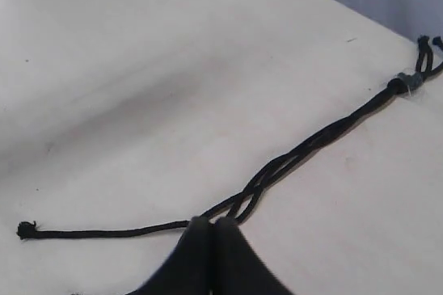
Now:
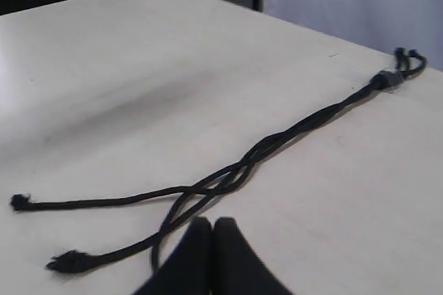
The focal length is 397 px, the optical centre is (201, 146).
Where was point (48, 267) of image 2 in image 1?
out of view
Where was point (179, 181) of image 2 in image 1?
[184, 211]
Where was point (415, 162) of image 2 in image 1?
[422, 194]
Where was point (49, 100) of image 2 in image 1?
[48, 91]
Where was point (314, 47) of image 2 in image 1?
[332, 27]
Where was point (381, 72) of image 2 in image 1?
[400, 75]
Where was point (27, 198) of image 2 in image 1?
[34, 225]
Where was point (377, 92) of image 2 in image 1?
[395, 97]
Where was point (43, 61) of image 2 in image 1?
[38, 33]
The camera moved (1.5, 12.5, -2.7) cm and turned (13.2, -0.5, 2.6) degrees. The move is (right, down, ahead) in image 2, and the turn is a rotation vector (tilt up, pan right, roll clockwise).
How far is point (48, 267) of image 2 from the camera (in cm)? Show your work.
In image 1: out of view, so can't triangulate
Depth by eye ≈ 33.2 cm
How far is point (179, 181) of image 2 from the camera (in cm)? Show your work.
In image 1: (184, 211)
Lens distortion: small
Corrected for the turn = (184, 211) rotated by (-13.2, 0.5, -2.6) degrees = (192, 311)
Parallax in y = 311 − 181 = 130 px
Pixels from centre = 311 − 146 = 165 px
Depth = (focal length × move down − pixels from centre × move ahead) / parallax = (397 × 12.5 − 165 × (-2.7)) / 130 = (4962.5 − (-445.5)) / 130 = 5408 / 130 = 41.6 cm
